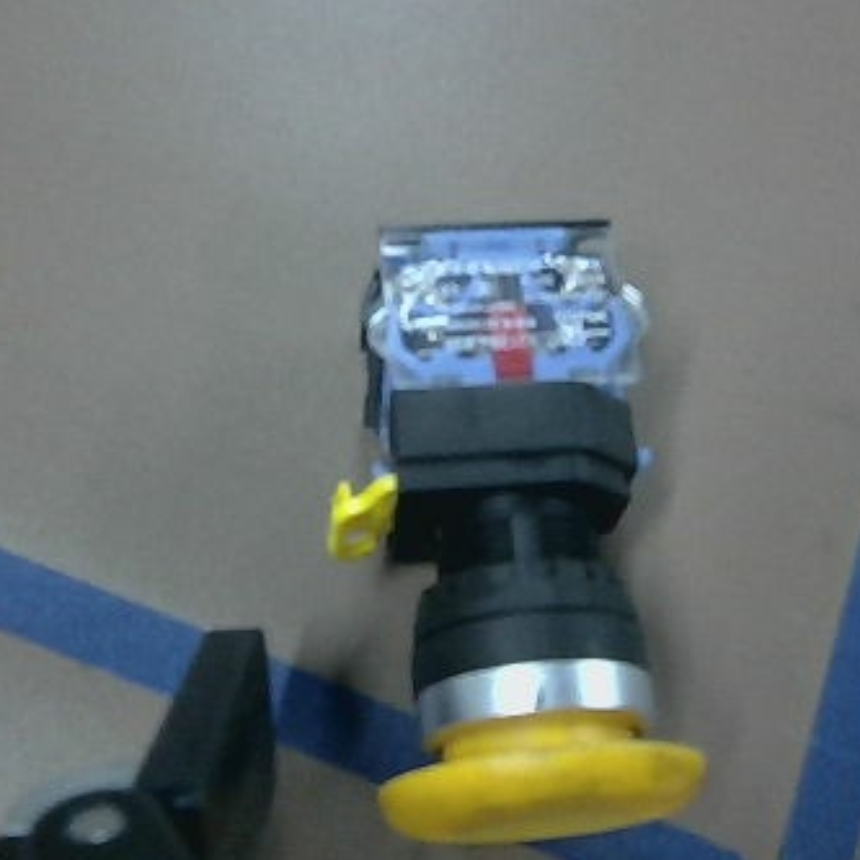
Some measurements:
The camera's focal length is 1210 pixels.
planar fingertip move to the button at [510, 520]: 8 mm left, then 24 mm up
